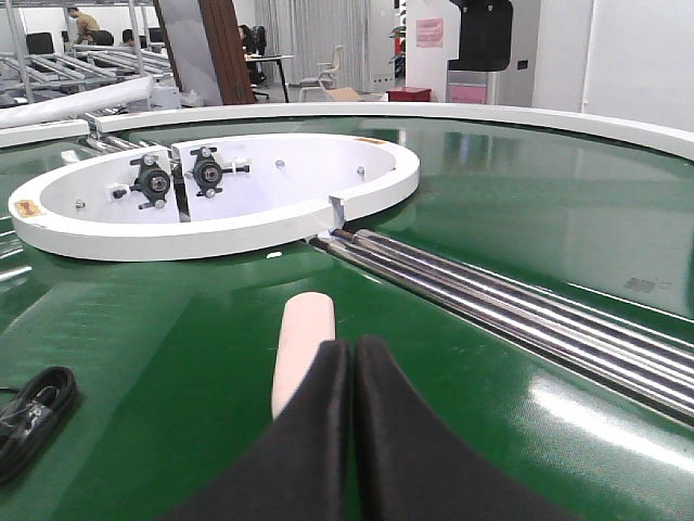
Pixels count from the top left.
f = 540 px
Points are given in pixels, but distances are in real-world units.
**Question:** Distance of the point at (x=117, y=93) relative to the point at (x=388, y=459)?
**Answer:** 2.044 m

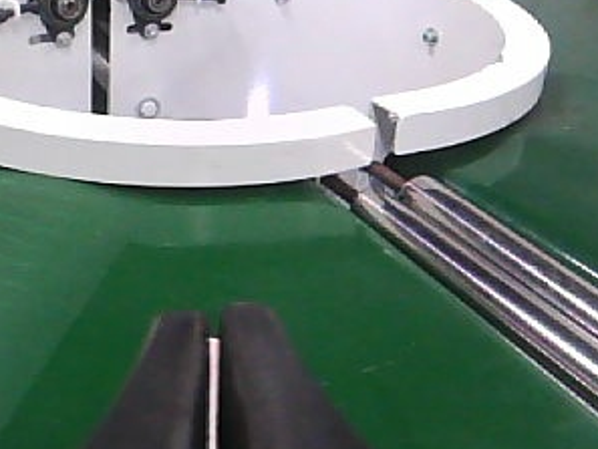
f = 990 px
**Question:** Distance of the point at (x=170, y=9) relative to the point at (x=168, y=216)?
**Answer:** 0.570 m

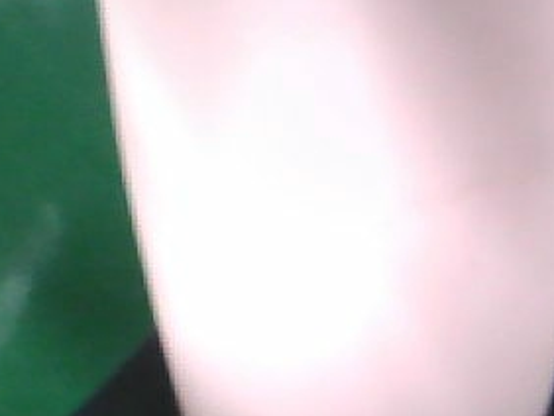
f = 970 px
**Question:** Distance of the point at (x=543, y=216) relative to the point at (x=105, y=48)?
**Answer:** 0.077 m

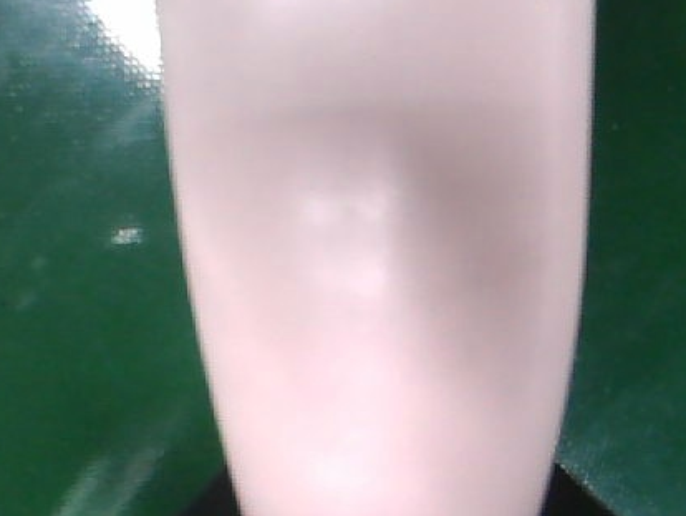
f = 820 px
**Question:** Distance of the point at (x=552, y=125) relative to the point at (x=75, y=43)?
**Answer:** 0.084 m

